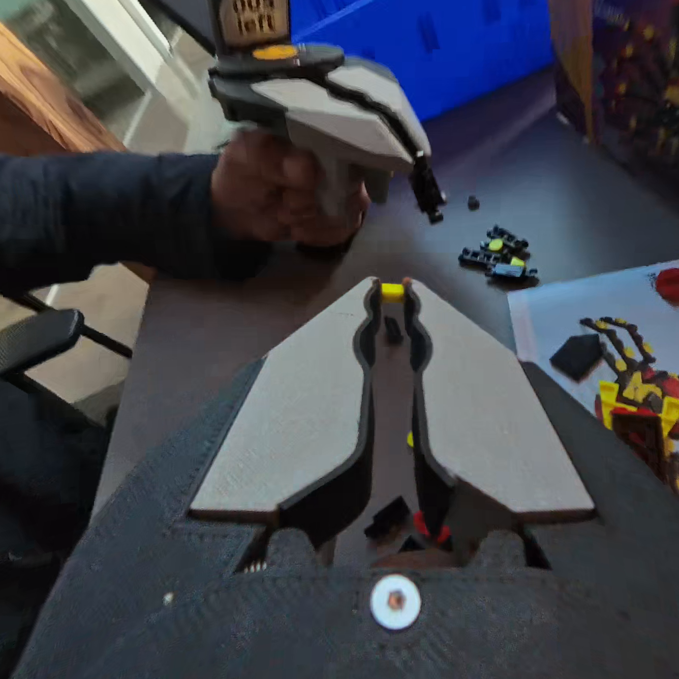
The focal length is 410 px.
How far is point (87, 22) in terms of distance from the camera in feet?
12.801

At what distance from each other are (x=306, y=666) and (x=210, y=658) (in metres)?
0.011

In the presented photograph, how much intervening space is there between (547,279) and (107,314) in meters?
2.168

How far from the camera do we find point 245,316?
0.315 metres

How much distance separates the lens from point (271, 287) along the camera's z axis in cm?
31.9

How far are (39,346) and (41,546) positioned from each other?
281 millimetres

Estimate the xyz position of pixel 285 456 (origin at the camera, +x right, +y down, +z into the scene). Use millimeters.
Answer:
(-9, 20, 76)

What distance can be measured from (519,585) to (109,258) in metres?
0.423

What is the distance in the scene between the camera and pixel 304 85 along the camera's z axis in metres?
0.201

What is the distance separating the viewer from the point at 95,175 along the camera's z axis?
355 mm

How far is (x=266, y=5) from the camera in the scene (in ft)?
0.754

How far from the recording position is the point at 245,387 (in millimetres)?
91

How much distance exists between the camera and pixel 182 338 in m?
0.337

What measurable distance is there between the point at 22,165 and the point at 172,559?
1.417 feet

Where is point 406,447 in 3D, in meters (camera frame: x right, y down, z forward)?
(0.034, 0.052, 0.200)

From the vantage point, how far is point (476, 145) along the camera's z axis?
11.53 inches

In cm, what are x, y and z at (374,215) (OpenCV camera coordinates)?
(2.9, -9.6, 30.7)

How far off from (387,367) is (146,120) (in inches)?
170.61
